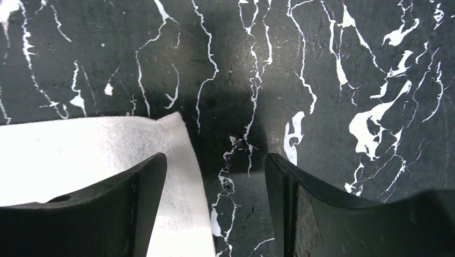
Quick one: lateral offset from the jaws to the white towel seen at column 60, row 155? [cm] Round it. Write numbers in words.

ten centimetres left

